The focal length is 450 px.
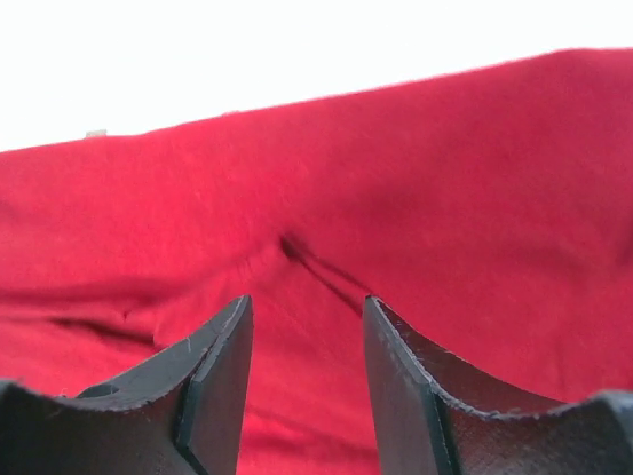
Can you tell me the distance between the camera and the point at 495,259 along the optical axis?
18.7 centimetres

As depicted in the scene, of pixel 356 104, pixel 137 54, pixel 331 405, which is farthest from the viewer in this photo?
pixel 331 405

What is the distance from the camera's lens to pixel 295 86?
0.196 metres

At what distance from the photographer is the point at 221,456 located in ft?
0.320

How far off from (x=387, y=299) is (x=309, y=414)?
87mm

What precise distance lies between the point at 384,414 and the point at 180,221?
0.160 meters

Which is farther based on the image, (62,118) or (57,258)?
(57,258)

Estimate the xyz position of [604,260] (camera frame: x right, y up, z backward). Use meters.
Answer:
(0.112, -0.009, -0.174)

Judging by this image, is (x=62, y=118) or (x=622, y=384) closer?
(x=622, y=384)

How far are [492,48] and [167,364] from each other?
157mm

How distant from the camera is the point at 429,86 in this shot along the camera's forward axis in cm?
17.4

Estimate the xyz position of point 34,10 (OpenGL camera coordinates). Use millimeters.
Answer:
(-141, 113, -225)

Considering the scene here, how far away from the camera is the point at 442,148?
0.590 feet

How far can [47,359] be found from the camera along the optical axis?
0.307 meters

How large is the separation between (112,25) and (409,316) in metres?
0.196

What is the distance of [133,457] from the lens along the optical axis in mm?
52

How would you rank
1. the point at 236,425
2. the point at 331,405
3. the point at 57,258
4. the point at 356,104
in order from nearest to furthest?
the point at 236,425
the point at 356,104
the point at 331,405
the point at 57,258

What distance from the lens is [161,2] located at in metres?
0.203

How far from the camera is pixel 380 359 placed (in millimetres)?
113

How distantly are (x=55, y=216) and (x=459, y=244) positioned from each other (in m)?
0.227

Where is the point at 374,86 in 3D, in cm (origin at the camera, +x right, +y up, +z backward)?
(2.4, 6.2, -18.7)

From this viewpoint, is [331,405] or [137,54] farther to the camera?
[331,405]

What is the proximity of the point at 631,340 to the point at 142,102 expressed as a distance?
24.3 cm
